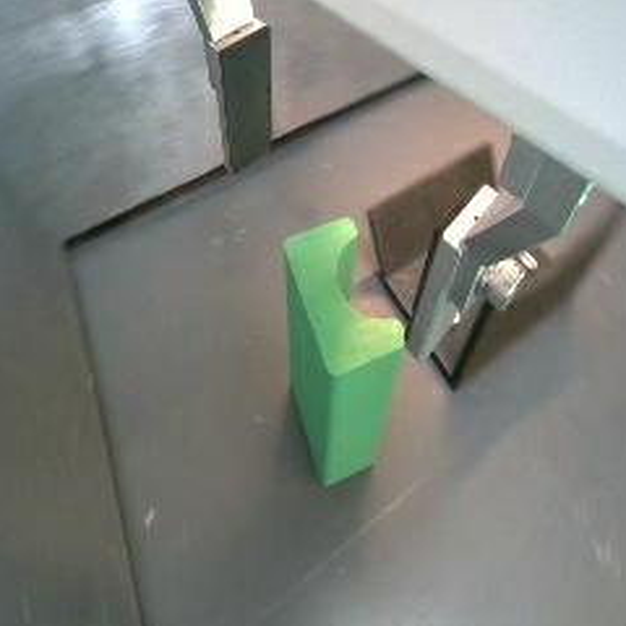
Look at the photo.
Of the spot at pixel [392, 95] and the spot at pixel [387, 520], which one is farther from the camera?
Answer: the spot at pixel [392, 95]
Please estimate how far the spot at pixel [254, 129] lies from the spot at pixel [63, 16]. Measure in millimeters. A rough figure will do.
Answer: about 242mm
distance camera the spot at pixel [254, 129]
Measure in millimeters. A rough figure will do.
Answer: about 169mm
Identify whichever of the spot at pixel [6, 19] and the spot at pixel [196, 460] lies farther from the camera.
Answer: the spot at pixel [6, 19]
